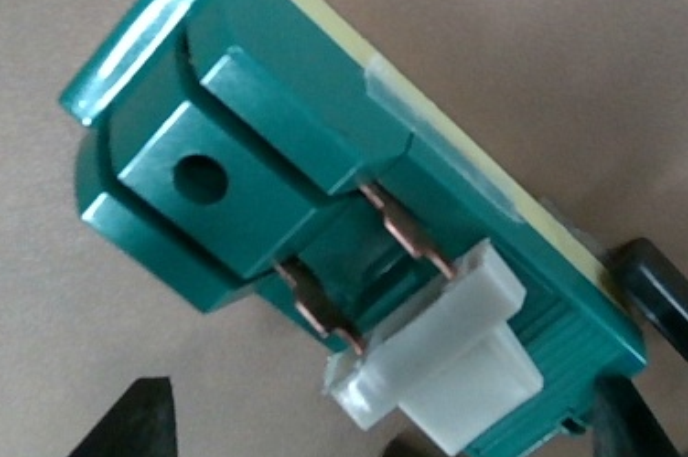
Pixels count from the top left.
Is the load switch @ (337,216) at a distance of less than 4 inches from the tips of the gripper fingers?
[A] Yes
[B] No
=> [A]
